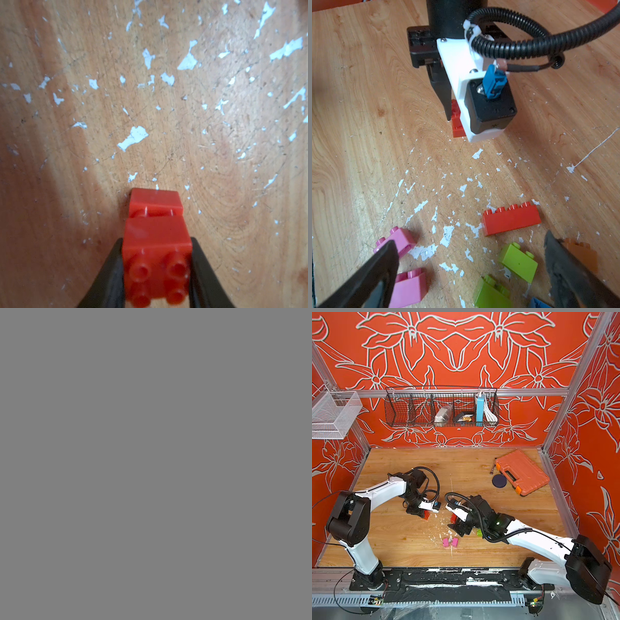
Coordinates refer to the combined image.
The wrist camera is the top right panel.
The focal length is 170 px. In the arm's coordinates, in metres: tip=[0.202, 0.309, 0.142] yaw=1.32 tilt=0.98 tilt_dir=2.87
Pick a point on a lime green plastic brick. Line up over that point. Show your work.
Lime green plastic brick: at (519, 259)
Spot straight below the gripper: (467, 252)
Gap right in the image ≈ 0.053 m
Gap up in the image ≈ -0.007 m
Image right, in the arm's axes = (cos(yaw), sin(yaw)) = (cos(1.32), sin(1.32)) = (0.248, 0.969)
Image up, in the arm's axes = (-sin(yaw), cos(yaw)) = (-0.969, 0.248)
Move = gap right * image right + gap up * image up = 0.053 * (0.248, 0.969) + (-0.007) * (-0.969, 0.248) = (0.020, 0.050) m
Target = tip + move = (0.202, 0.309) + (0.020, 0.050) = (0.222, 0.359) m
Distance to move = sqrt(0.020^2 + 0.050^2) = 0.054 m
Lined up before the move (within 0.02 m)? 0.054 >= 0.02, so no
